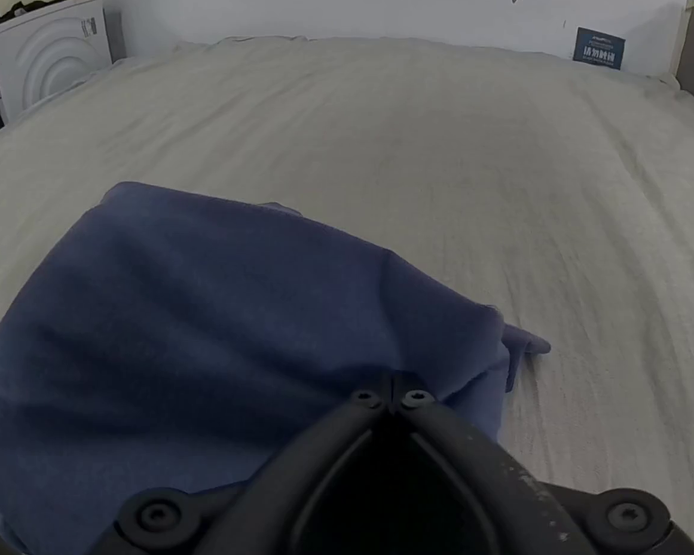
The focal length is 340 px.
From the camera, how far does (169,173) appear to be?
0.843 feet

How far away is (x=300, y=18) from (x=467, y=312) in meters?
1.19

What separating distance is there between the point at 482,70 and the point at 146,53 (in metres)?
1.45

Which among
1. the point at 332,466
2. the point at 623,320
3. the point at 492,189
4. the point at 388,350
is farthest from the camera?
the point at 492,189

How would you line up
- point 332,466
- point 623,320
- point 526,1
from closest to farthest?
point 332,466 < point 623,320 < point 526,1

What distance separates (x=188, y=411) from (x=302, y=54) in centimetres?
71.0

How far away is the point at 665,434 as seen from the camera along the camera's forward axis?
3.66 inches

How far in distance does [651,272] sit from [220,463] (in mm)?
245

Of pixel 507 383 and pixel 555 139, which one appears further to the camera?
pixel 555 139

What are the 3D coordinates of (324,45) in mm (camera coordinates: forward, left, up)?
(710, 74, 570)

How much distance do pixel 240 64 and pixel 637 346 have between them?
0.72 meters

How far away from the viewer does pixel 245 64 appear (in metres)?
0.55

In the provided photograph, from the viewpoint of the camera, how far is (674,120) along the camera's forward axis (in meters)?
0.31

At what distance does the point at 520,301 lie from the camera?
0.15 m

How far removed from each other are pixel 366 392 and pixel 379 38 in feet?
3.36

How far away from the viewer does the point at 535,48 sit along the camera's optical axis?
0.77 meters

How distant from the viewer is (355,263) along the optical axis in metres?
0.12

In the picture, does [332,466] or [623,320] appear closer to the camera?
[332,466]

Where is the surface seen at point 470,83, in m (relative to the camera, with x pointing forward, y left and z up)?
(0.399, -0.168, 0.270)

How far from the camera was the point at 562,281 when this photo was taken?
158 millimetres

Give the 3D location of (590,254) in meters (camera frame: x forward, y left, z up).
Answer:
(0.168, -0.145, 0.010)

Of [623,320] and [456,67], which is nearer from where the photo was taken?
[623,320]

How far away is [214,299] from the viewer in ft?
0.39
